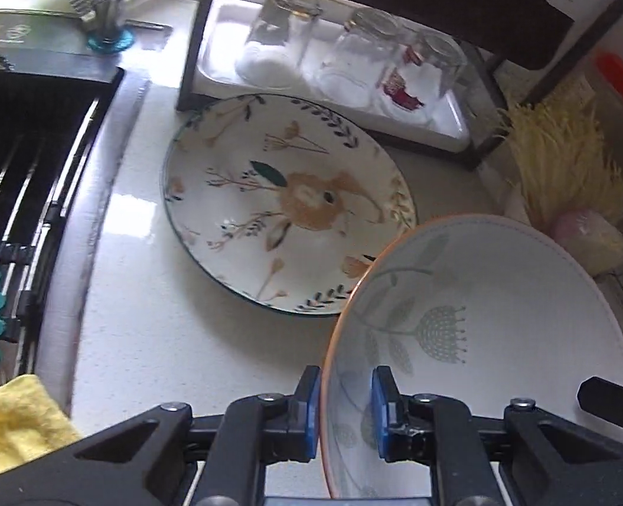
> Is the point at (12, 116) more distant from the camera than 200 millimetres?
Yes
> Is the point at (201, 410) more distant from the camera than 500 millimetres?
No
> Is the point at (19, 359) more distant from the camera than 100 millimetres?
Yes
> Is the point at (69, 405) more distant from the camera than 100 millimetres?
Yes
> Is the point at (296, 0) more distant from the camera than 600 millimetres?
No
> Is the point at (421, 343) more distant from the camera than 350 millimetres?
No
